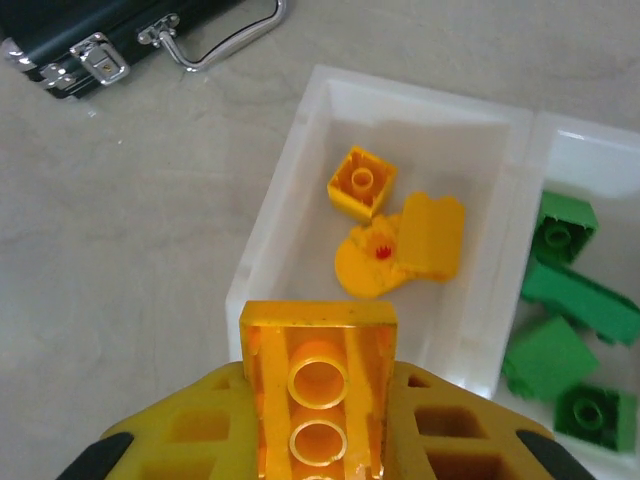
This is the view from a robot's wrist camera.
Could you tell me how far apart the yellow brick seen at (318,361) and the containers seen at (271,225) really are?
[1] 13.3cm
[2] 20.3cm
1

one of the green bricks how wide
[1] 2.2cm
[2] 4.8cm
2

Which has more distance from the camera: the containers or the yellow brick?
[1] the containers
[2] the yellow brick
1

